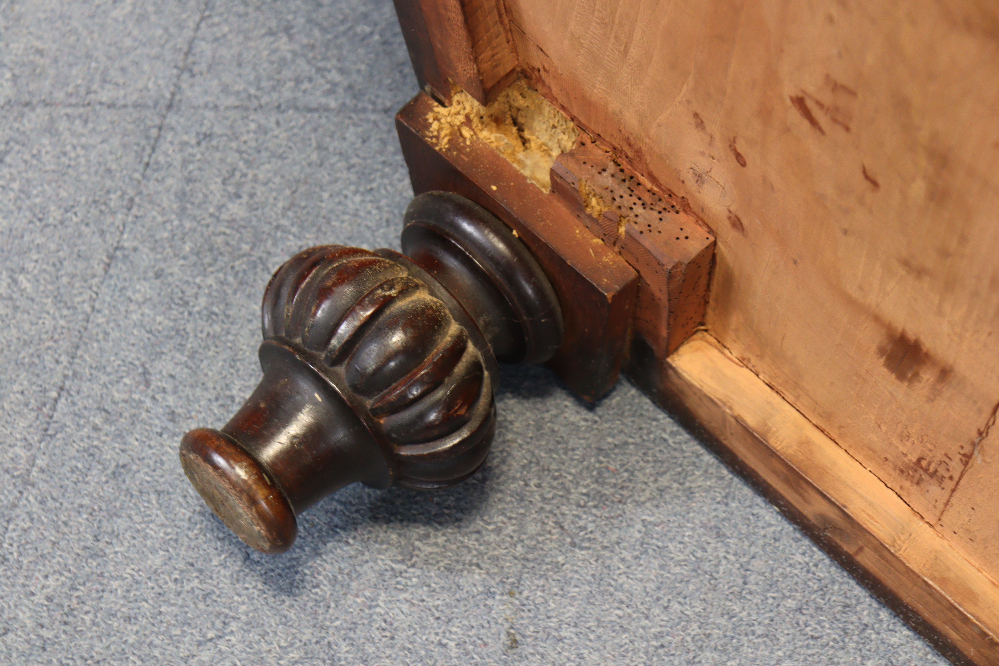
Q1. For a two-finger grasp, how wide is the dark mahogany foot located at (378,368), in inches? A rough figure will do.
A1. 4

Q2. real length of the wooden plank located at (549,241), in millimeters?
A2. 123

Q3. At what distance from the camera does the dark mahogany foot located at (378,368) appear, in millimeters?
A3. 529

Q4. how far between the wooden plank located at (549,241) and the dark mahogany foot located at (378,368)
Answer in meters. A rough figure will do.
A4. 0.08

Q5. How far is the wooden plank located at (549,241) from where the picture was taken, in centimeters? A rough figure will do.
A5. 55

